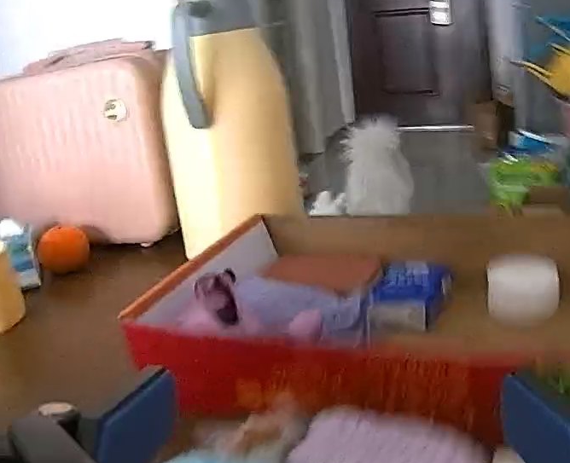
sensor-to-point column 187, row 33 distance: 571 mm
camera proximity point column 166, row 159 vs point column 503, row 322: point column 503, row 322
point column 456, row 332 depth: 480 mm
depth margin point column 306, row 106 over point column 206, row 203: 3646 mm
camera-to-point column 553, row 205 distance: 2210 mm
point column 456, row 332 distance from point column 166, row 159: 405 mm
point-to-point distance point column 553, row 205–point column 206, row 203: 1887 mm
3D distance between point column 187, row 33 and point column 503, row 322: 381 mm
